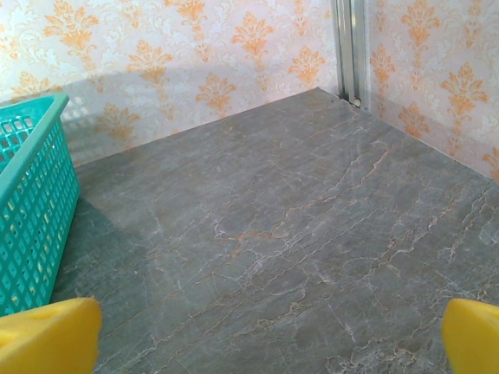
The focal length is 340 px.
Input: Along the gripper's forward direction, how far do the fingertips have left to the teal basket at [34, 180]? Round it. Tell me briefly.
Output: 6 inches ahead.
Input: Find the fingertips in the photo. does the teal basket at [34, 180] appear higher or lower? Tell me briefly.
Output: The teal basket at [34, 180] is higher in the photo.
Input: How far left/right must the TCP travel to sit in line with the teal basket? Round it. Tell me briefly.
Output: Estimate: 7 inches left.
